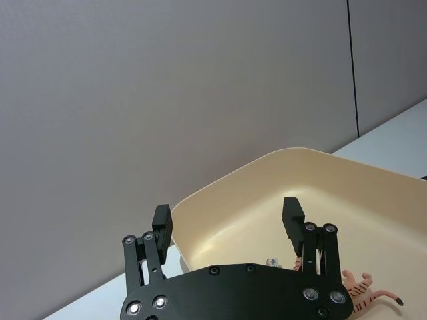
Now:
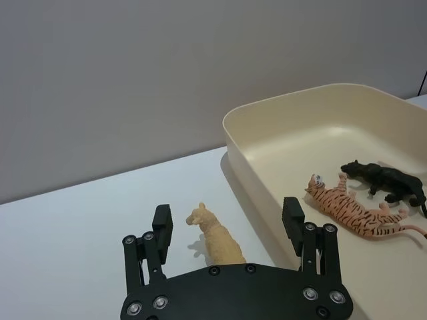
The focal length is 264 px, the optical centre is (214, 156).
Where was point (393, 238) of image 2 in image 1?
[369, 310]
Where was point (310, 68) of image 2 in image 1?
[246, 141]
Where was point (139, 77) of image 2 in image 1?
[74, 197]
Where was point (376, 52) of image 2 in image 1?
[302, 110]
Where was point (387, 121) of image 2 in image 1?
[330, 174]
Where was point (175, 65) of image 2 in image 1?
[109, 176]
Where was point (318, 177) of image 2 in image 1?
[274, 257]
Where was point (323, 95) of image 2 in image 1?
[266, 162]
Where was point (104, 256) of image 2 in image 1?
out of view
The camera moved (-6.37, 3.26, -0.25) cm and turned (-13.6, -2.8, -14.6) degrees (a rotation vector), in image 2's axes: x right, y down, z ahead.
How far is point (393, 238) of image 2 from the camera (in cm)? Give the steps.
In image 1: (369, 310)
Lens distortion: small
Corrected for the turn = (369, 310) rotated by (13.6, 2.8, 14.6) degrees = (335, 269)
Parallax in x = 335 - 393 = -58 px
Pixels from centre = 335 - 214 = 121 px
Depth = (focal length * move right - pixels from centre * move ahead) / parallax = (264 * (-6.37) - 121 * (-0.25)) / (-58) = (-1681.68 - (-30.25)) / (-58) = -1651.43 / (-58) = 28.5 cm
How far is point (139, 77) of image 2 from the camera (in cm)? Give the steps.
In image 1: (74, 197)
Lens distortion: small
Corrected for the turn = (74, 197) rotated by (13.6, 2.8, 14.6) degrees = (91, 100)
Parallax in x = 91 - 139 = -48 px
Pixels from centre = 91 - 214 = -123 px
Depth = (focal length * move right - pixels from centre * move ahead) / parallax = (264 * (-6.37) - (-123) * (-0.25)) / (-48) = (-1681.68 - 30.75) / (-48) = -1712.43 / (-48) = 35.7 cm
